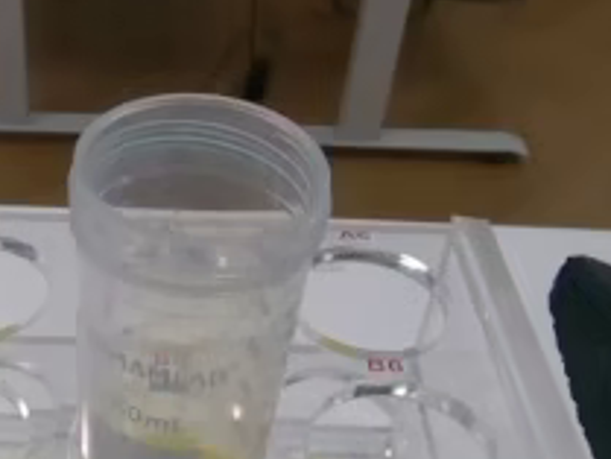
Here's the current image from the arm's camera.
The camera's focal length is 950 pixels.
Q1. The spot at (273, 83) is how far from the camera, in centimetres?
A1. 189.2 cm

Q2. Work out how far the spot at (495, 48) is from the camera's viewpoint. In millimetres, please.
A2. 2127 mm

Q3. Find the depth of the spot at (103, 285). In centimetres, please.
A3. 11.1 cm

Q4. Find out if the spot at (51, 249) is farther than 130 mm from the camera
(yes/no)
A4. Yes

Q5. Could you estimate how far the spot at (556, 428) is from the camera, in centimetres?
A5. 16.0 cm

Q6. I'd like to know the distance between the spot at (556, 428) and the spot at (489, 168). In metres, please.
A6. 1.608 m

